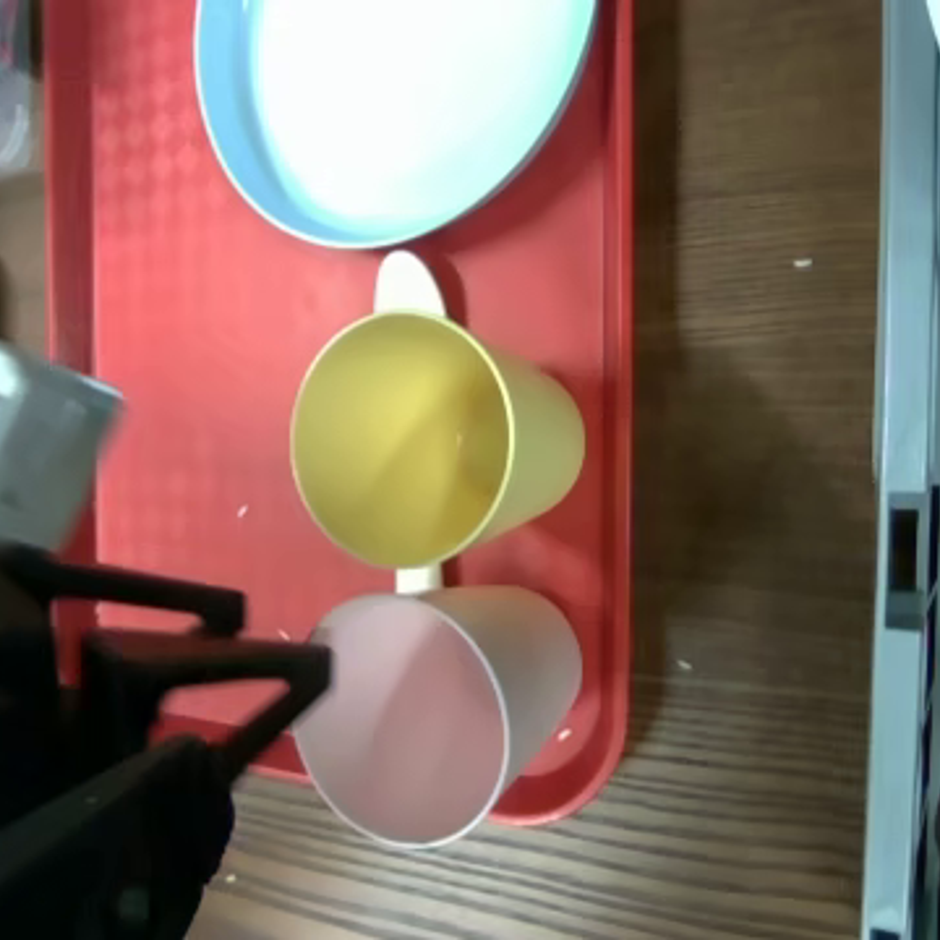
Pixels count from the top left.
Q: Left or right: which way must the jaws travel to line up with the pink cup at (434,719)?
1: left 2: right
A: 1
Q: Relative to the gripper, how far over to the left or right is the red tray at (202,304)?
1: left: 17.2 cm 2: right: 17.2 cm
A: 1
Q: how far in front of the tool tip is the red tray at (202,304), along the approach
1: 119.9 cm 2: 31.0 cm 3: 61.0 cm 4: 236.0 cm
A: 2
Q: If we only count the gripper's forward direction, how far is the pink cup at (434,719) from the fingertips?
1: 27.1 cm 2: 15.6 cm 3: 47.1 cm 4: 9.0 cm
A: 2
